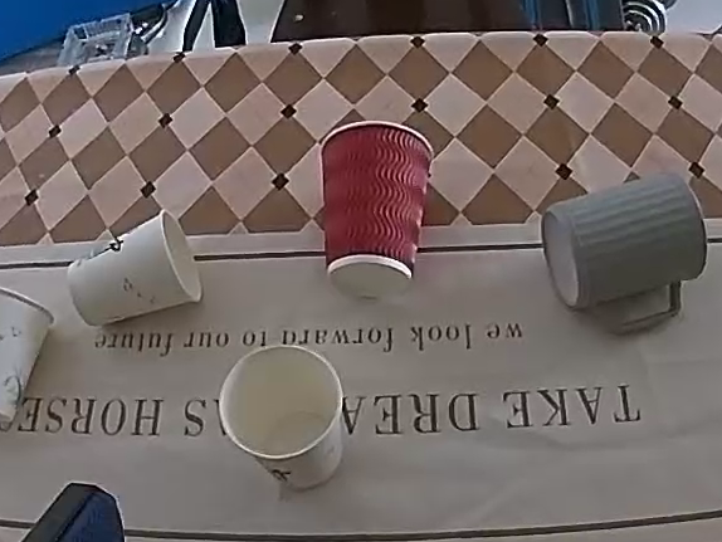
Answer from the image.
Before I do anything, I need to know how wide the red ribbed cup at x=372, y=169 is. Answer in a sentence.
The red ribbed cup at x=372, y=169 is approximately 7.5 centimetres in width.
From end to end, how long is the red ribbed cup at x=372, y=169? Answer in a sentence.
The actual length of the red ribbed cup at x=372, y=169 is close to 13.1 centimetres.
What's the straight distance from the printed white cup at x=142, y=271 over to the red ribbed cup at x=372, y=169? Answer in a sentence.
distance from the printed white cup at x=142, y=271 to the red ribbed cup at x=372, y=169 is roughly 18.8 centimetres
